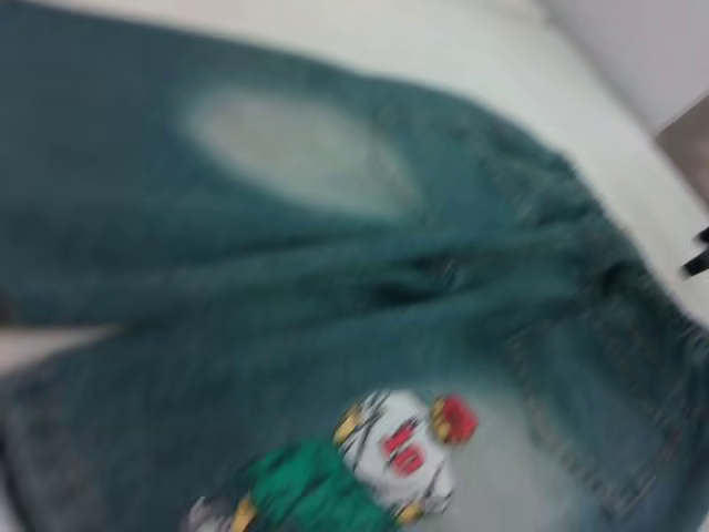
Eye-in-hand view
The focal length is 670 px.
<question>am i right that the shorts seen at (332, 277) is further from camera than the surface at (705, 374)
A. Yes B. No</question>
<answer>B.</answer>
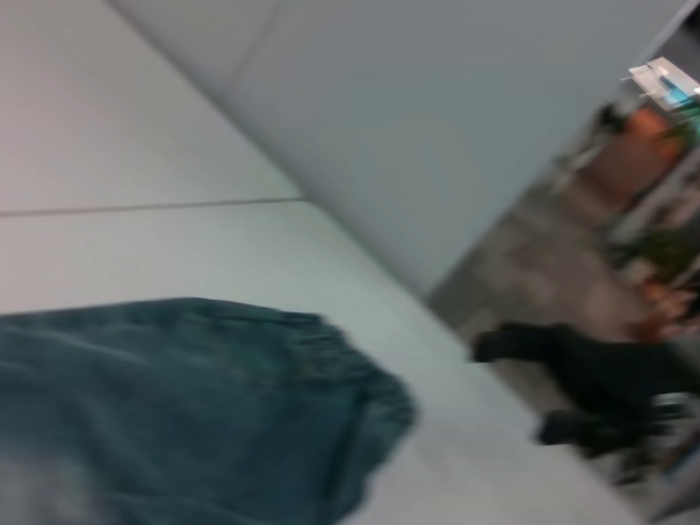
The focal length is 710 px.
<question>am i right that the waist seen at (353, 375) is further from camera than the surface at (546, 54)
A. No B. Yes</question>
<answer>A.</answer>
